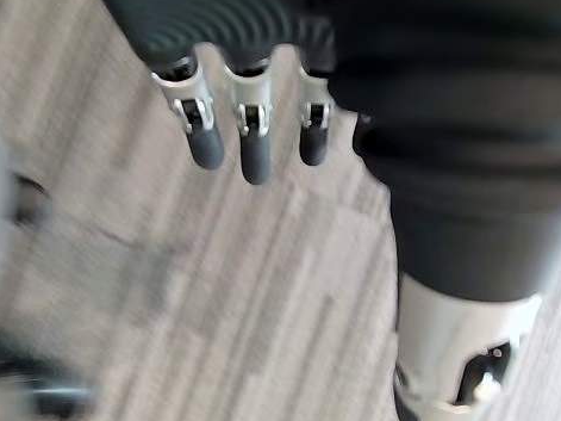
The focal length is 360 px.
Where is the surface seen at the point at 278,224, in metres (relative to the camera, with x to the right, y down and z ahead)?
(-0.004, 0.026, 0.654)

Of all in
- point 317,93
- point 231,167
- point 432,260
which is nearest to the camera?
point 432,260

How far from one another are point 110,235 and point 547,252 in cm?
57.1

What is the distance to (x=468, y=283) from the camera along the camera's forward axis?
0.066 metres

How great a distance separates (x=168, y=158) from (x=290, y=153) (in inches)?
8.17

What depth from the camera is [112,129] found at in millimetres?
536

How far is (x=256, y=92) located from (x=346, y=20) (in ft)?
0.330

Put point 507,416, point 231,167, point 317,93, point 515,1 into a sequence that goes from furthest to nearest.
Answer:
point 507,416 > point 231,167 > point 317,93 > point 515,1

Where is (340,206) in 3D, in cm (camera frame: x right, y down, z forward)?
(11.7, -0.7, 70.4)

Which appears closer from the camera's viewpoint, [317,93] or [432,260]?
[432,260]

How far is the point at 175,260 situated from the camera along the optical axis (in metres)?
0.588

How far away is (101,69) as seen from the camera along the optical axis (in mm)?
526

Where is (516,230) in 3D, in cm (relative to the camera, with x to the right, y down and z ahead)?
(4.0, 0.3, 6.0)

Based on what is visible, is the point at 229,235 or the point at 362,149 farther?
the point at 229,235

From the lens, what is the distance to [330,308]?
71.4 centimetres

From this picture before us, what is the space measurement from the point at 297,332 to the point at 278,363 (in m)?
0.069

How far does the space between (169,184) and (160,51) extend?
1.636 feet

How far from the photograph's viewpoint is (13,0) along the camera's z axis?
1.599 ft

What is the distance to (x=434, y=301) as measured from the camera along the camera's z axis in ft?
0.240

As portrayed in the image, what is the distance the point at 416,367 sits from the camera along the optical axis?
0.263ft

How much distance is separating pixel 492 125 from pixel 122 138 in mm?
559

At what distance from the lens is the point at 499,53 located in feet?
0.166

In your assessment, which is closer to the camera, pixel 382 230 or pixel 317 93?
pixel 317 93
